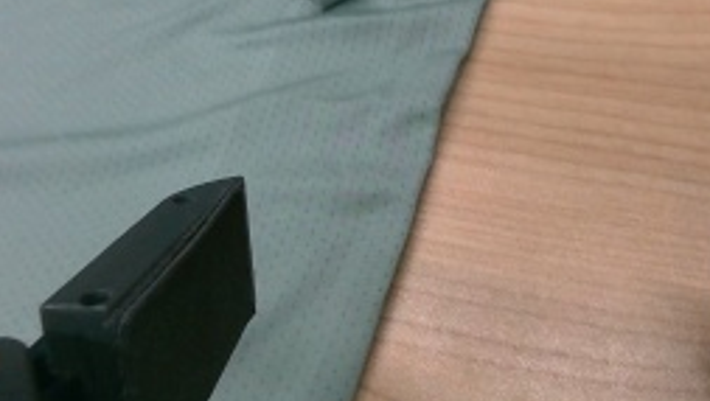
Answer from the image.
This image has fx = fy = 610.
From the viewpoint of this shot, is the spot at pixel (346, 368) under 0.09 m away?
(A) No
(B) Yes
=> (A) No
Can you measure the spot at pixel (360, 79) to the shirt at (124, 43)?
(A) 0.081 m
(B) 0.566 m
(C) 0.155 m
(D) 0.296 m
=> (A) 0.081 m
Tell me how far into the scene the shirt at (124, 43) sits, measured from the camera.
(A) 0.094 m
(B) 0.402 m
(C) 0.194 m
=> (C) 0.194 m
